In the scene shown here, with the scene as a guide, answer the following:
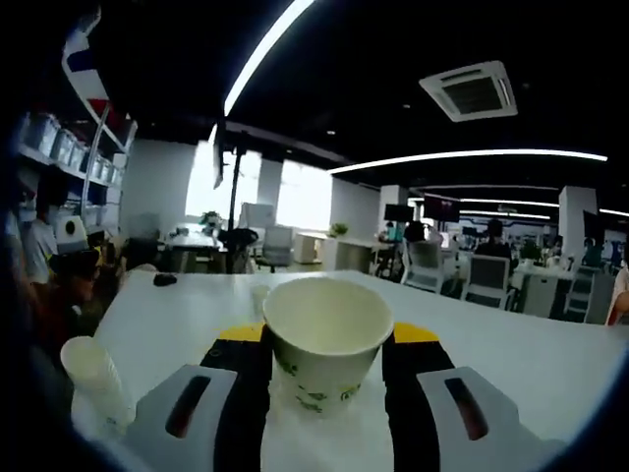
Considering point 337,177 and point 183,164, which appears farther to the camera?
point 337,177

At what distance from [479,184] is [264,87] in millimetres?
5600

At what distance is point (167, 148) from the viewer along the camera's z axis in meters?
3.67

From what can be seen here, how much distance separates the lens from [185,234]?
6.307 ft

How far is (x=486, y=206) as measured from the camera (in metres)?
5.21

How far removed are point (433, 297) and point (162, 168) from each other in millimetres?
5443

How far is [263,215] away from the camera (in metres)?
5.04

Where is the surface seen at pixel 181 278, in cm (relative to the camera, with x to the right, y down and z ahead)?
(-54.5, 18.8, 64.4)

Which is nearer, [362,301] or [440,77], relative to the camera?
[362,301]

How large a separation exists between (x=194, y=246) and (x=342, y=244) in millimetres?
3563

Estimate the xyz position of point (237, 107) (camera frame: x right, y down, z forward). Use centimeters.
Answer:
(-153.9, -216.6, 300.9)

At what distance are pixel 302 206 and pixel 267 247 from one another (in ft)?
9.37

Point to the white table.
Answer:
(510, 358)

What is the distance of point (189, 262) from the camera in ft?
6.72

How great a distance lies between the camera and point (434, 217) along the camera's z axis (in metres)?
2.56

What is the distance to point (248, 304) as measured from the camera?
1.869 feet

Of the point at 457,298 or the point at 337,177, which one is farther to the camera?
the point at 337,177

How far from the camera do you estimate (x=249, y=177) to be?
16.195 ft
